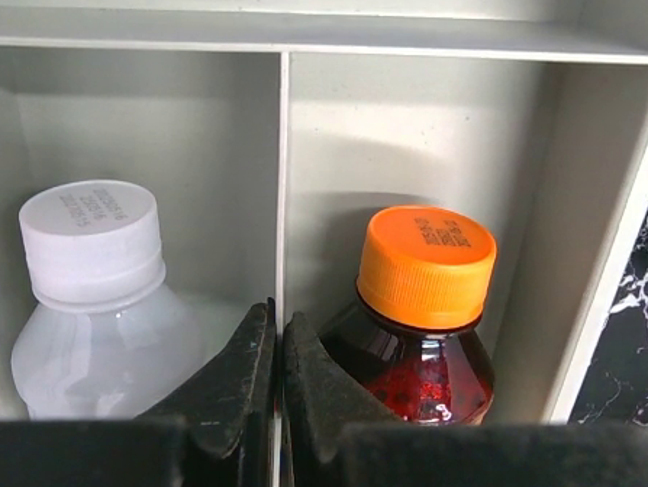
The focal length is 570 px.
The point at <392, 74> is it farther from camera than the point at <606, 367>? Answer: No
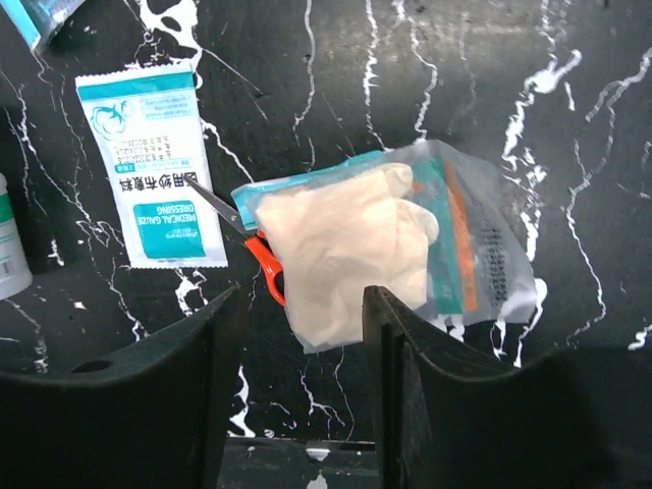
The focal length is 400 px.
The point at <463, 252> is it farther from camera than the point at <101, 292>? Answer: No
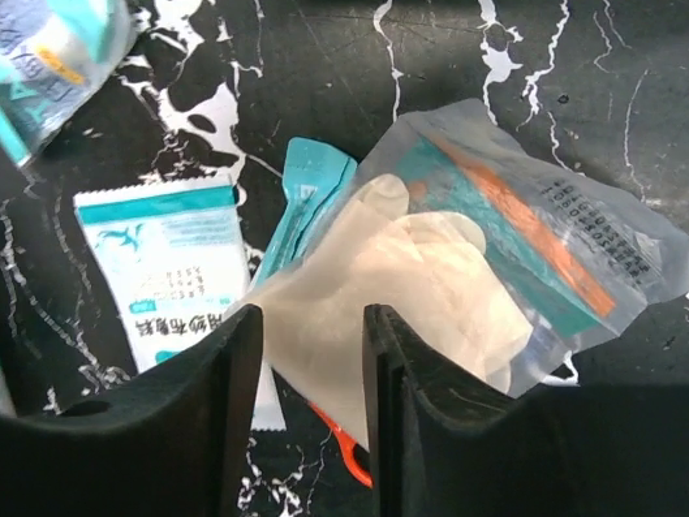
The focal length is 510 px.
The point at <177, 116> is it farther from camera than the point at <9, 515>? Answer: Yes
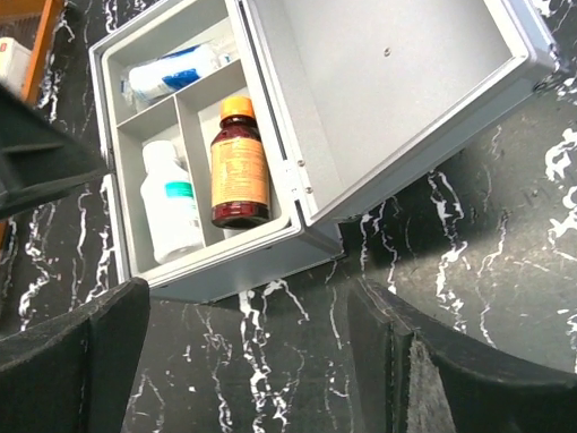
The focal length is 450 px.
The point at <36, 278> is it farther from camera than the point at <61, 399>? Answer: Yes
